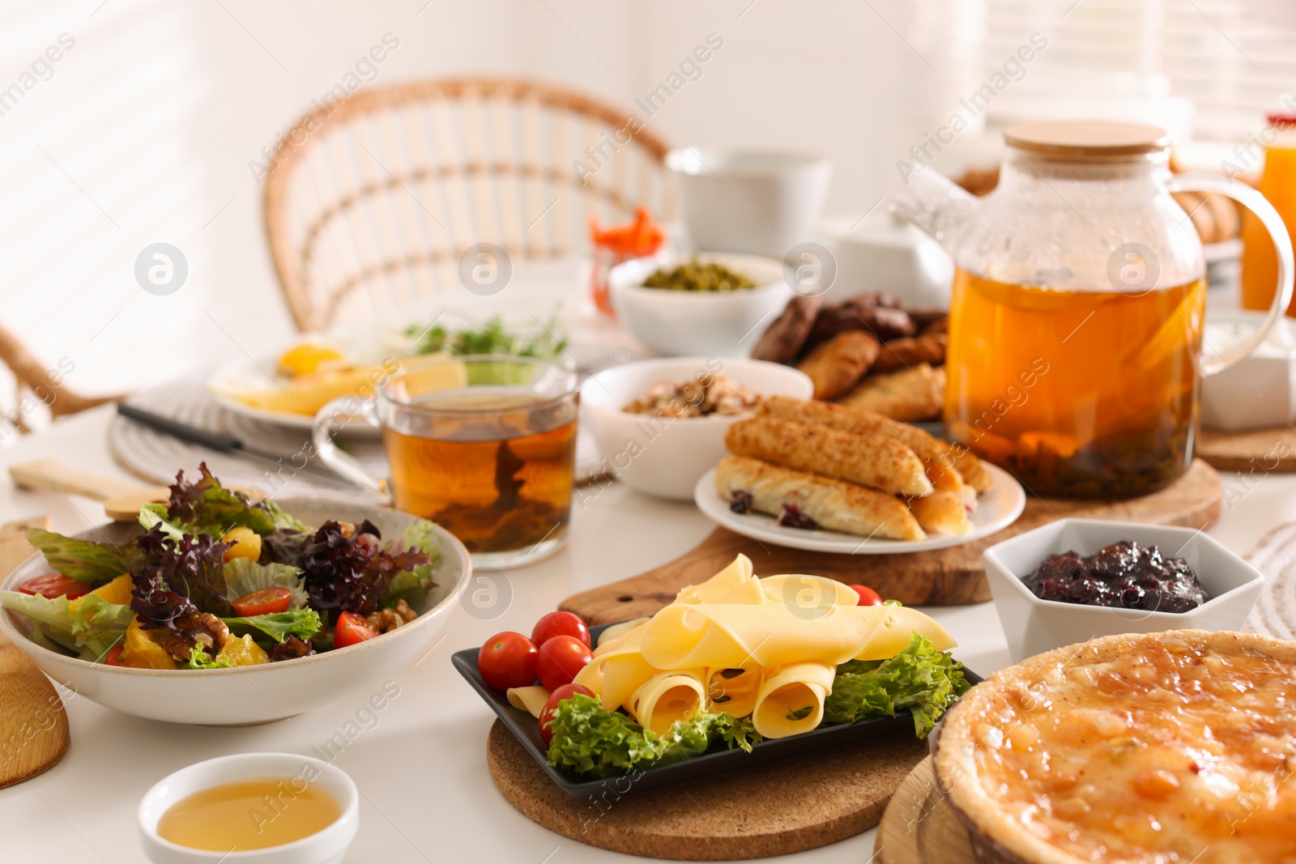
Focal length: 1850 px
* **the white plate at pixel [769, 527] long side:** 16.7 centimeters
* **the black rectangular plate at pixel [679, 768] depth value:** 77.4 centimeters
* **distance camera to the white bowl of jam at pixel [1120, 589]:** 86.4 centimeters
* **the woven placemat at pixel [259, 436] camera range:** 118.7 centimeters
* **the wooden tray at pixel [896, 568] to the white plate at pixel [769, 527] dist:** 7.2 centimeters
